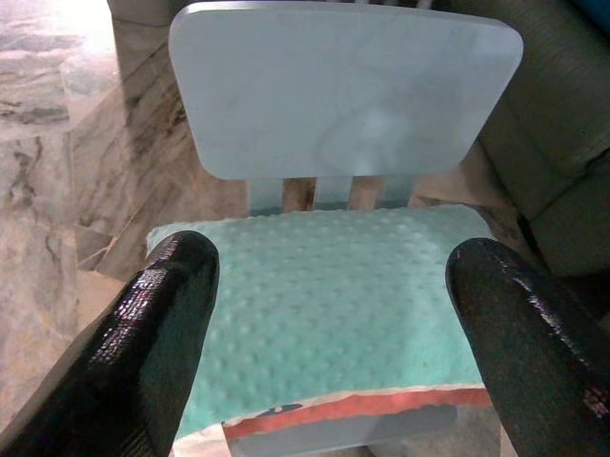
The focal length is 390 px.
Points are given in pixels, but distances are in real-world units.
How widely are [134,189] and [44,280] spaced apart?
0.299 meters

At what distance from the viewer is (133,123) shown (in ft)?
3.781

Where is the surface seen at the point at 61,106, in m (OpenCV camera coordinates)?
(-0.739, -0.364, 1.157)

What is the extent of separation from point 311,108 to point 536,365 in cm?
38.9

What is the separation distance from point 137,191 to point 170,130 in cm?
24.0

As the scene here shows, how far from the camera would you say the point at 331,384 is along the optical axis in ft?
1.224

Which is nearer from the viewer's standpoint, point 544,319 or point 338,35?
point 544,319

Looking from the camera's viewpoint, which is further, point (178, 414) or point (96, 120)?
point (96, 120)

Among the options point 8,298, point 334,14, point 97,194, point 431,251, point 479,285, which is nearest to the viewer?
point 479,285

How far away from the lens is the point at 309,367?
0.370m

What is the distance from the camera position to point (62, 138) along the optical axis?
1.086m

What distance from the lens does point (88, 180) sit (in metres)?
1.018

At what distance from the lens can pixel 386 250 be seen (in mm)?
430

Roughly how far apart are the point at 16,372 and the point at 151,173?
544 mm

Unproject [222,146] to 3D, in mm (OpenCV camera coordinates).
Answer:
(-96, -92, 438)

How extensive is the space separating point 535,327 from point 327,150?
0.414 metres

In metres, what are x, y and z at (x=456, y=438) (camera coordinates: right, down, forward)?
(0.301, 0.429, 0.778)

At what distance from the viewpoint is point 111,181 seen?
3.362ft

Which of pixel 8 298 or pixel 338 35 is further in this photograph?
pixel 8 298

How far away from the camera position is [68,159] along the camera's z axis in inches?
41.26

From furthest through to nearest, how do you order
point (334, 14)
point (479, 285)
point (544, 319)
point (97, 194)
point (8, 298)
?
point (97, 194) → point (8, 298) → point (334, 14) → point (479, 285) → point (544, 319)

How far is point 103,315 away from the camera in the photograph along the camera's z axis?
66mm

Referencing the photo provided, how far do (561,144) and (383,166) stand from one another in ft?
2.085
